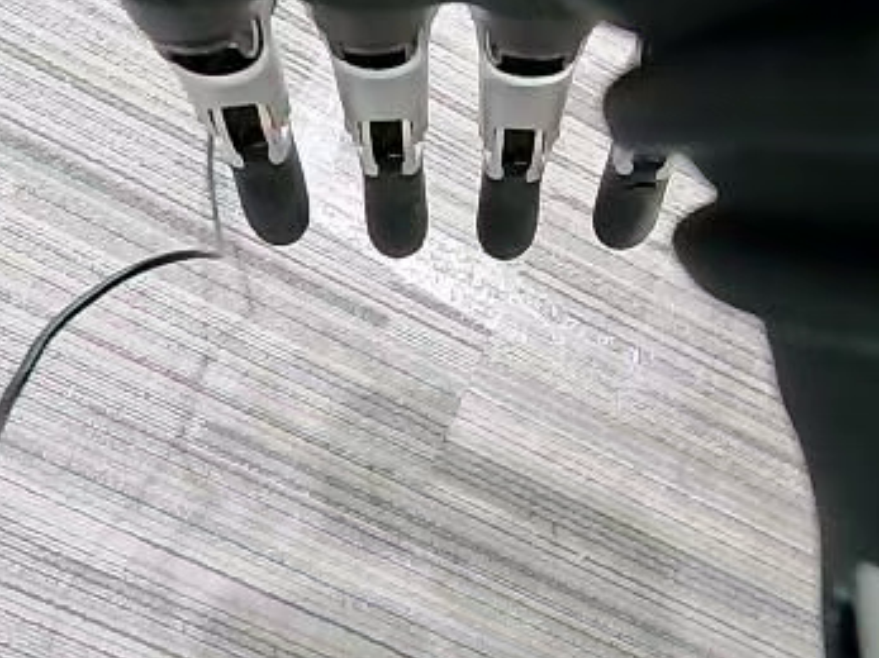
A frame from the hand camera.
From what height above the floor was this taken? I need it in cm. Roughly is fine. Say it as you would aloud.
Sixty centimetres
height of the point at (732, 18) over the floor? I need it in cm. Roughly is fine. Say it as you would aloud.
Fifty-six centimetres
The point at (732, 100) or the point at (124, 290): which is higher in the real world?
The point at (732, 100)
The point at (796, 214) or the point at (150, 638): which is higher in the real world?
The point at (796, 214)
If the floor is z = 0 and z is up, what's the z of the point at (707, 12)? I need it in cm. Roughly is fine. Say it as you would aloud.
Fifty-six centimetres
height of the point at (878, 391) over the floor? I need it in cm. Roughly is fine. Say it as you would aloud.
Fifty-five centimetres
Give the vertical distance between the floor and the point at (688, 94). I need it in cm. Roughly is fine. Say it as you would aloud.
Fifty-five centimetres
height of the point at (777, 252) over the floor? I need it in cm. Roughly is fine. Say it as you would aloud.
Fifty-five centimetres
